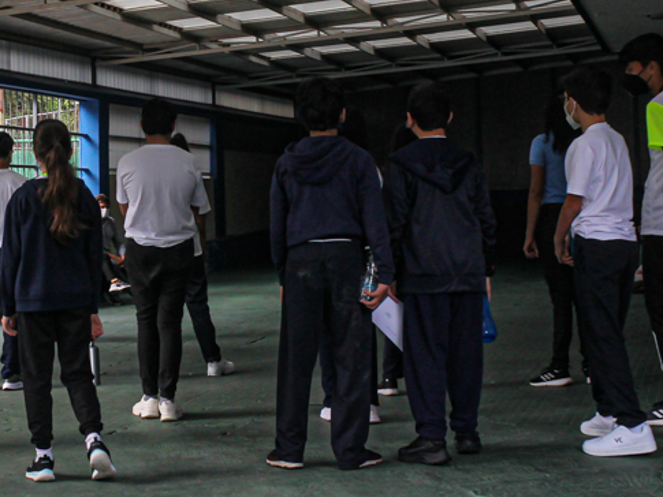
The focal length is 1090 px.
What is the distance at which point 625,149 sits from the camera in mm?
5188

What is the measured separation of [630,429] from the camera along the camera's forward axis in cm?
520

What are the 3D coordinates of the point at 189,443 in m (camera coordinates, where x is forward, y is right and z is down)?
(5.52, -0.72, 0.97)

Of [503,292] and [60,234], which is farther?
[503,292]

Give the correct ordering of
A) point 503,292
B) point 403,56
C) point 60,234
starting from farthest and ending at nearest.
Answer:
point 403,56, point 503,292, point 60,234

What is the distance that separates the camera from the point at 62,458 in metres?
5.19

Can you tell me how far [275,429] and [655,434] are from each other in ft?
5.92

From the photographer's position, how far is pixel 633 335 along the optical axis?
32.4 ft

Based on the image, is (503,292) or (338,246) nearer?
(338,246)

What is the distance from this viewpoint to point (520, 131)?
23.1m

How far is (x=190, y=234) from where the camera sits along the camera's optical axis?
20.1 ft

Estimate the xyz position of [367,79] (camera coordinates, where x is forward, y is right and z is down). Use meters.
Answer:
(23.16, 0.72, -3.55)

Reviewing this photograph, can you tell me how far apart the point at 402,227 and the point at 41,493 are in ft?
6.42

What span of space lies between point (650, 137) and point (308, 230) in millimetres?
1847

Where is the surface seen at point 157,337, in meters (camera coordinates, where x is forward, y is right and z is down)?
(6.21, -0.99, 0.51)

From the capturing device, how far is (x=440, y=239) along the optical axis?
5.02 m

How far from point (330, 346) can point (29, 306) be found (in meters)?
1.33

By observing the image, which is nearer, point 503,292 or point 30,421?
point 30,421

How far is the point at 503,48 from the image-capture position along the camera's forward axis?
1926cm

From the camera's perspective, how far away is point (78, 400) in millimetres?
4810

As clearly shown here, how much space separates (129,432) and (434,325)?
178 centimetres

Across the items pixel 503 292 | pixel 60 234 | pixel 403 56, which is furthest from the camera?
pixel 403 56

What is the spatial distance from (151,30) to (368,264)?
34.1 feet
